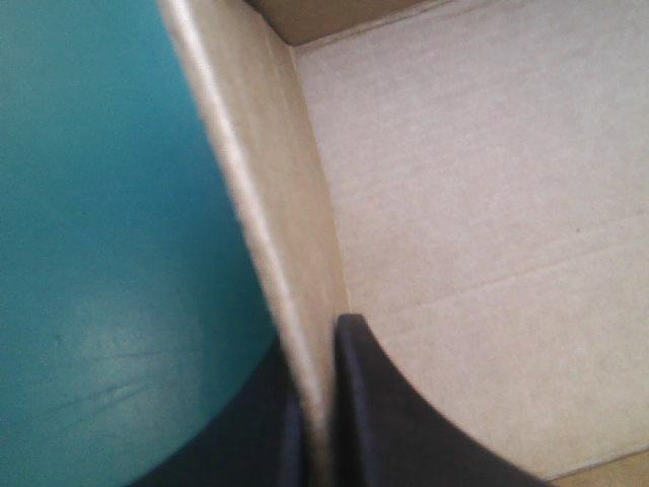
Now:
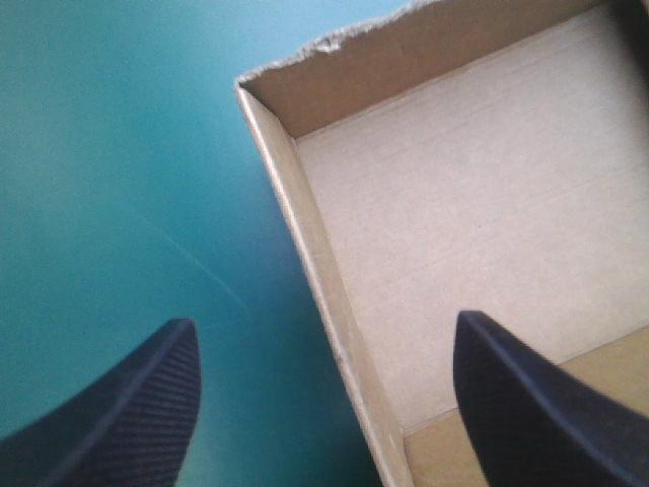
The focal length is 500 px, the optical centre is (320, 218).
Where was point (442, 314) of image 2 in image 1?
[496, 362]
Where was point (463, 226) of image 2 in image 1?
[551, 228]
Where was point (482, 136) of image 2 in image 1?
[609, 77]
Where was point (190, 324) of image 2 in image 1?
on the gripper
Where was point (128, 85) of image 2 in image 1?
out of view
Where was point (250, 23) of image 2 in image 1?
out of view
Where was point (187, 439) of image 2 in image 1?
on the gripper
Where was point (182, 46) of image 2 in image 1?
out of view
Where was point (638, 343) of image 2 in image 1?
out of view
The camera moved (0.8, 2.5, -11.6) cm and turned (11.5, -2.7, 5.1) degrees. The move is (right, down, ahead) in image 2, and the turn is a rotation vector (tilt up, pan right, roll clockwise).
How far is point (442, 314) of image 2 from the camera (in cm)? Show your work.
Same point in image 1: (496, 362)
Lens distortion: small
With the camera's turn undone = (496, 362) rotated by (-11.5, 2.7, -5.1) degrees = (557, 463)
Parallax in y = 463 - 314 = 149 px
Pixels from centre = 463 - 218 = 245 px
Depth = (focal length * move down - pixels from centre * move ahead) / parallax = (500 * 2.5 - 245 * (-11.6)) / 149 = (1250 - (-2842)) / 149 = 4092 / 149 = 27.5 cm
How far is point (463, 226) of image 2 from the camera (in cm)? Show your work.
Same point in image 1: (551, 228)
Lens distortion: small
With the camera's turn undone = (551, 228) rotated by (-11.5, 2.7, -5.1) degrees = (590, 309)
Parallax in x = 590 - 463 = 127 px
Pixels from centre = 590 - 320 = 270 px
Depth = (focal length * move right - pixels from centre * move ahead) / parallax = (500 * 0.8 - 270 * (-11.6)) / 127 = (400 - (-3132)) / 127 = 3532 / 127 = 27.8 cm
